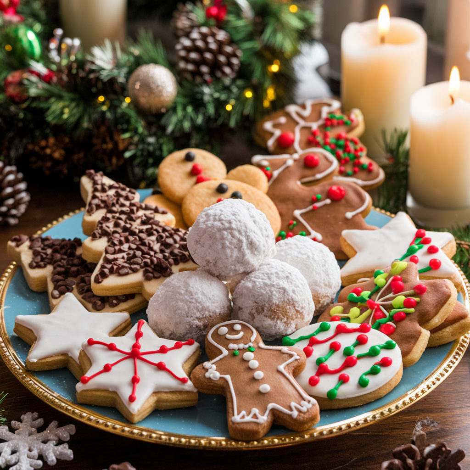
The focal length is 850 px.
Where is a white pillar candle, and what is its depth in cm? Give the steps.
Position in the image: (382, 75)
Edges: (373, 157), (392, 17)
Span in the image = sqrt((392 - 373)^2 + (157 - 17)^2) = 141 px
Real span: about 12.0 cm
Depth = focal length * real span / span in the image = 850 * 12.0 / 141 = 72.3 cm
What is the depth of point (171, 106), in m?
0.688
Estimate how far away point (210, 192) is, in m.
0.612
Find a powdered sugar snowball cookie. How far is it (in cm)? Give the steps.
Position in the image: (231, 239)
Edges: (187, 246), (272, 232)
Span in the image = sqrt((272 - 187)^2 + (246 - 232)^2) = 86 px
Real span: about 5.2 cm
Depth = focal length * real span / span in the image = 850 * 5.2 / 86 = 51.4 cm
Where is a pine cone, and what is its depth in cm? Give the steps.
Position in the image: (208, 55)
Edges: (176, 53), (240, 56)
Span in the image = sqrt((240 - 176)^2 + (56 - 53)^2) = 64 px
Real span: about 5.2 cm
Depth = focal length * real span / span in the image = 850 * 5.2 / 64 = 69.1 cm
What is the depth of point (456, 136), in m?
0.635
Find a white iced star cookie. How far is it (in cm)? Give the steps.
Position in the image: (137, 372)
Edges: (85, 372), (190, 372)
Span in the image = 190 - 85 = 105 px
Real span: about 6.0 cm
Depth = focal length * real span / span in the image = 850 * 6.0 / 105 = 48.6 cm
